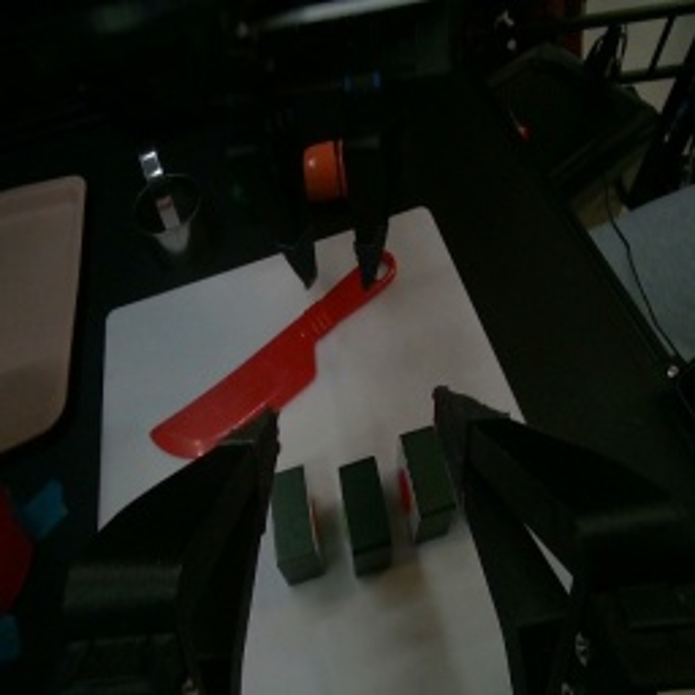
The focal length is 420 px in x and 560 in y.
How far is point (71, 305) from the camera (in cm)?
32.1
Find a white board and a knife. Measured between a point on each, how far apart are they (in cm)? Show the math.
White board: pixel (204, 327), depth ≈ 31.2 cm
Knife: pixel (272, 386), depth ≈ 28.6 cm
Offset in the image plane ≈ 6.4 cm
Depth offset = 31.2 − 28.6 = 2.6 cm
Distance = √(offset in the image plane² + depth offset²) = √(6.4² + 2.6²) = 6.9 cm
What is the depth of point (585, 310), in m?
0.30
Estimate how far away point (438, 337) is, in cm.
29.8
